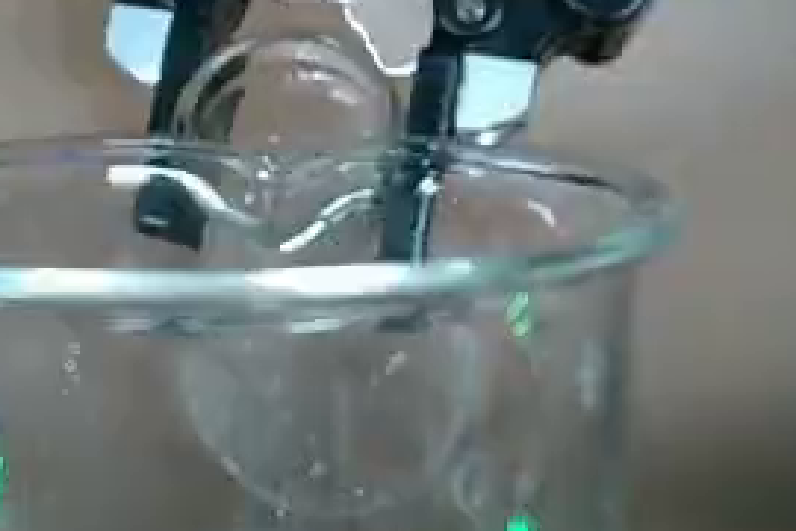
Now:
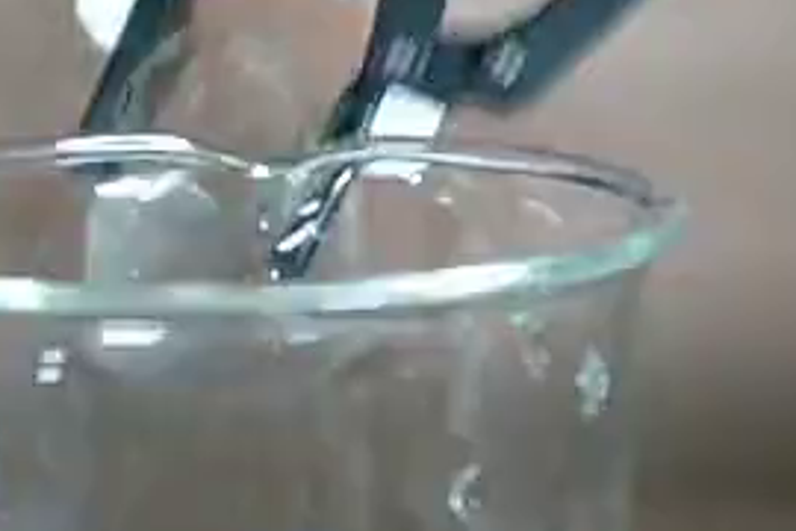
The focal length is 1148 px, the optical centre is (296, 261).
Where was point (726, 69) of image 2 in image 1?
out of view
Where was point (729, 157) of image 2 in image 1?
out of view
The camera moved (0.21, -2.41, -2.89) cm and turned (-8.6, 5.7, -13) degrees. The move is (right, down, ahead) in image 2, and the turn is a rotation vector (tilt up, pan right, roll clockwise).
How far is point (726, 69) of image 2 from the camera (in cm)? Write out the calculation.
Match in image 1: out of view, so can't triangulate
Depth ≈ 42.0 cm
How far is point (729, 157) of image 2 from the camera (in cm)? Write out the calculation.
Match in image 1: out of view, so can't triangulate
Depth ≈ 41.3 cm
